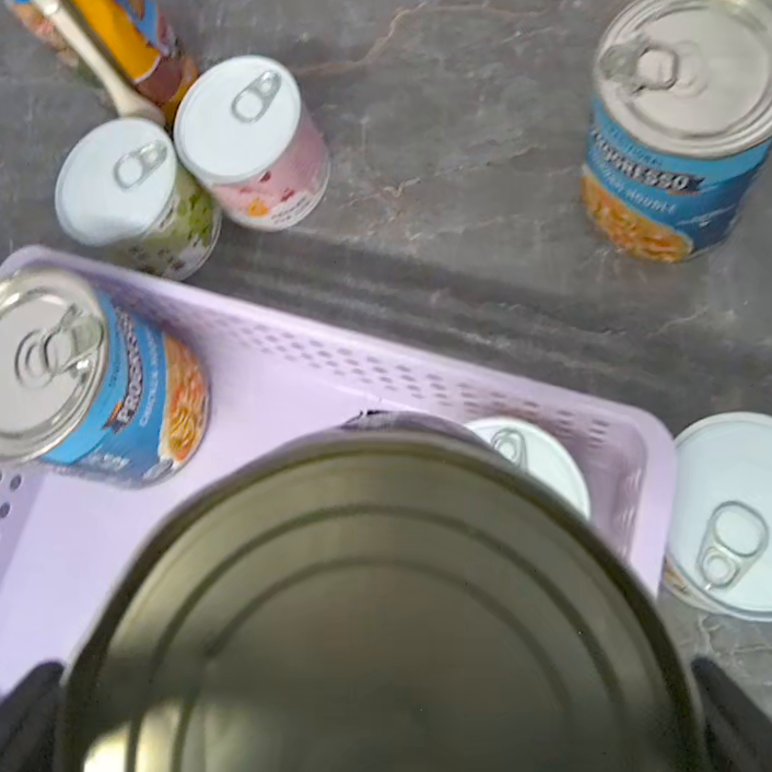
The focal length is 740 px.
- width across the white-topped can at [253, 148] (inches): 3
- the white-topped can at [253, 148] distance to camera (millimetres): 404
